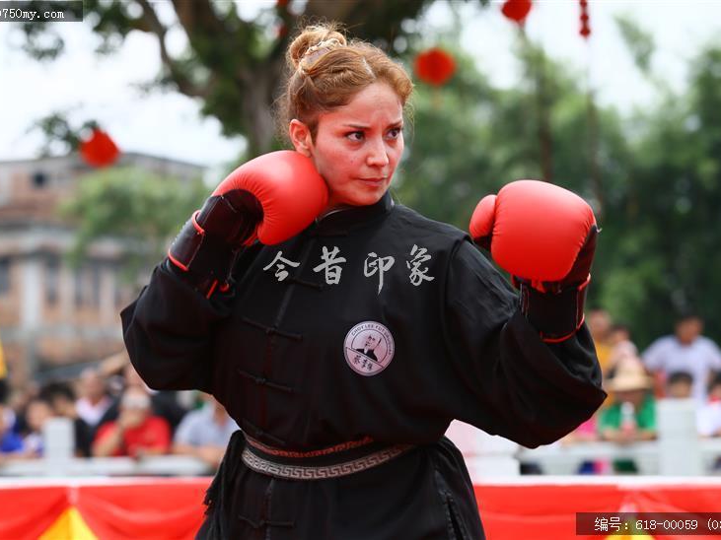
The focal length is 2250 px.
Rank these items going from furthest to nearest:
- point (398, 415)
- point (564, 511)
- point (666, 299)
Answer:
point (666, 299) > point (564, 511) > point (398, 415)

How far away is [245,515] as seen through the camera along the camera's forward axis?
16.5 ft

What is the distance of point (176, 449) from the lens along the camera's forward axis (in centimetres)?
1535

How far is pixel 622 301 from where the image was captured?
4155 cm

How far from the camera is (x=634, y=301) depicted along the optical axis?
1640 inches

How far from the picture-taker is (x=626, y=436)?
45.3ft

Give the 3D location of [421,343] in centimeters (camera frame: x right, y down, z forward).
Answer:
(13, 16, 477)

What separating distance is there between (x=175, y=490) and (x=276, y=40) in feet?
28.4

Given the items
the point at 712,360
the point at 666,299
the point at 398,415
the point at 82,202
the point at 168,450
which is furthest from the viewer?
the point at 82,202

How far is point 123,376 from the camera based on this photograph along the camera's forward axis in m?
20.3

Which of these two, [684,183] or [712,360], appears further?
[684,183]

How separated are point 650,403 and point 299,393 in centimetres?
998

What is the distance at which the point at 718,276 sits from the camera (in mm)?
42688

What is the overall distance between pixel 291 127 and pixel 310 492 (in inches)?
35.9

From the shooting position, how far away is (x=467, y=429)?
855cm

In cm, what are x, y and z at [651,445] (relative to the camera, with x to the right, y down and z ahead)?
(175, 106, 1354)

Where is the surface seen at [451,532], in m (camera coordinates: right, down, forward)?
(0.19, 0.56, 4.77)

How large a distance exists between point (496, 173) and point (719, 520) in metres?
38.4

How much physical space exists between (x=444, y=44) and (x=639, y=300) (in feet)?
65.8

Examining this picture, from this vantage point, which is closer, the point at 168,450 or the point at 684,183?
the point at 168,450

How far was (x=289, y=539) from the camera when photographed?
4.78 meters

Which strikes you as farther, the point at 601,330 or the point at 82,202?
the point at 82,202

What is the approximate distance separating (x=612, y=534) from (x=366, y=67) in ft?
11.4
